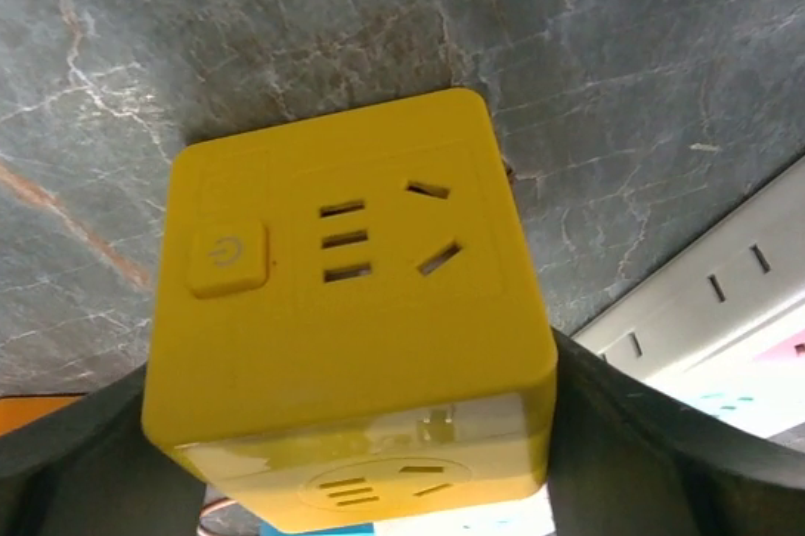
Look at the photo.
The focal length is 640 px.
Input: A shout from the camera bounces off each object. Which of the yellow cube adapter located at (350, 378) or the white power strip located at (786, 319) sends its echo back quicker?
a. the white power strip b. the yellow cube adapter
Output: b.
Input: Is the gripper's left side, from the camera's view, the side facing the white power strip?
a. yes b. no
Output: b.
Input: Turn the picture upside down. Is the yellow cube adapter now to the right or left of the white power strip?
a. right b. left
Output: a.
